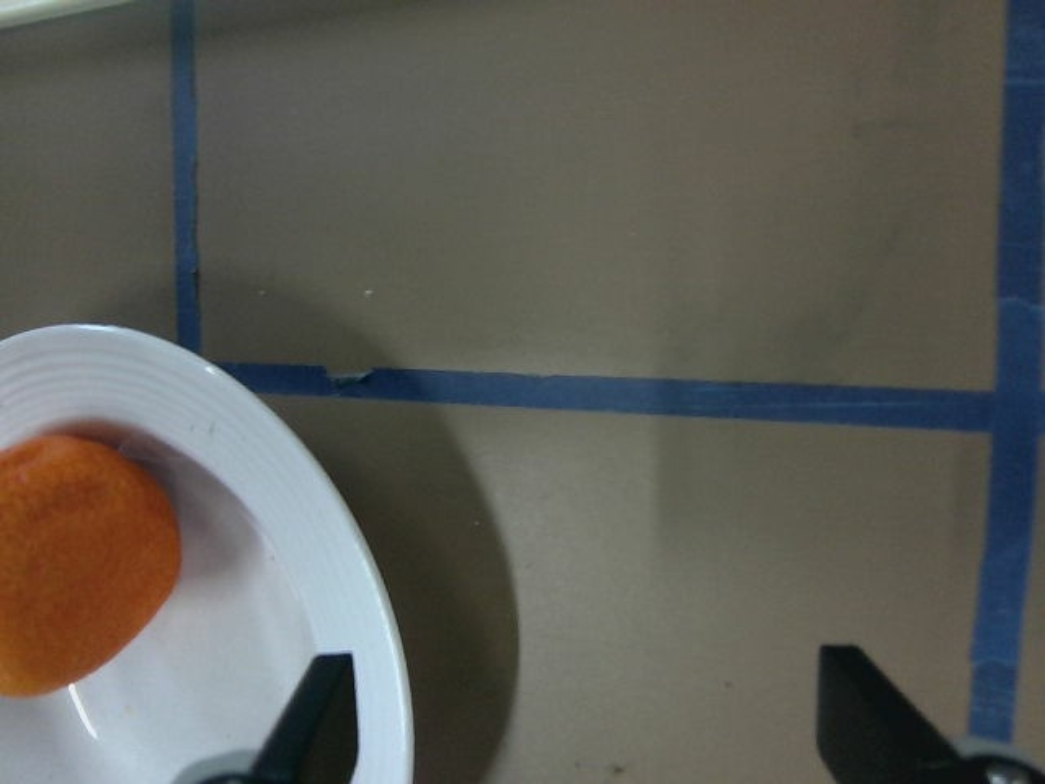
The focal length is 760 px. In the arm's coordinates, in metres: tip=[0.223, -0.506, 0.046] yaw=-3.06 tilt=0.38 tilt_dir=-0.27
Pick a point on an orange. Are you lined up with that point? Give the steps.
Orange: pixel (88, 523)
Spot straight below the gripper: (640, 598)
Offset right in the image ≈ -0.149 m
Offset up in the image ≈ 0.024 m
Image right, in the arm's axes = (cos(yaw), sin(yaw)) = (cos(-3.06), sin(-3.06)) = (-0.997, -0.082)
Image up, in the arm's axes = (-sin(yaw), cos(yaw)) = (0.082, -0.997)
Move = offset right × image right + offset up × image up = -0.149 × (-0.997, -0.082) + 0.024 × (0.082, -0.997) = (0.151, -0.012) m
Goal = tip + move = (0.223, -0.506) + (0.151, -0.012) = (0.374, -0.518) m
Length of the move = √(0.151² + (-0.012)²) = 0.151 m
Lined up (within 0.02 m)? 0.151 ≥ 0.02, so no
